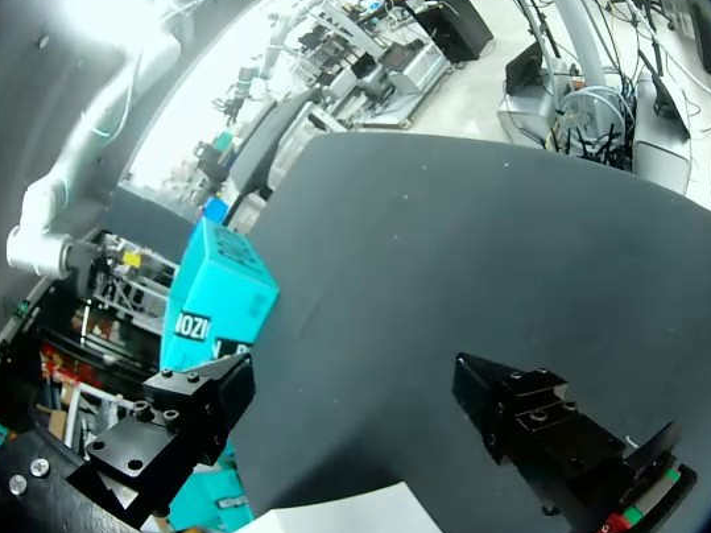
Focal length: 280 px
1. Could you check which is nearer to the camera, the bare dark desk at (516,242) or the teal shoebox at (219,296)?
bare dark desk
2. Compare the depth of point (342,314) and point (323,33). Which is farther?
point (323,33)
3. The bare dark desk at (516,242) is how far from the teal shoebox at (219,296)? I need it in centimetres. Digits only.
45.7
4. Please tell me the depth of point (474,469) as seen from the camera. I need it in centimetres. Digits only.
17.1
